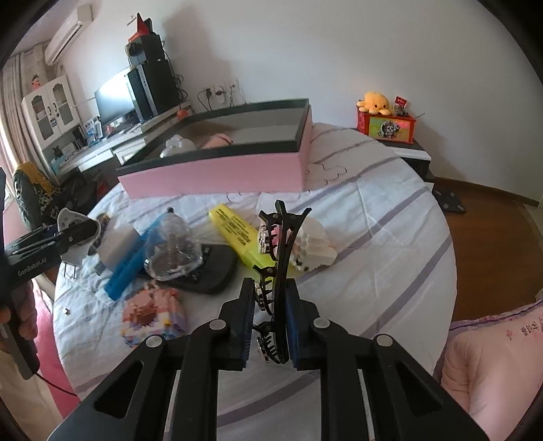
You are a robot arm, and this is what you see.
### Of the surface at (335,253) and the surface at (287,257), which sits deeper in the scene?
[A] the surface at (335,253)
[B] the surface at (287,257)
A

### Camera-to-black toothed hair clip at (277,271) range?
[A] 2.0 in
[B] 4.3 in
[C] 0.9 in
B

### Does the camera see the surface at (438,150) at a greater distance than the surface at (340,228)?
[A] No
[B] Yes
B

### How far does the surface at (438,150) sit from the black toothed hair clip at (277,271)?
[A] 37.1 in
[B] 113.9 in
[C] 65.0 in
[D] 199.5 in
C

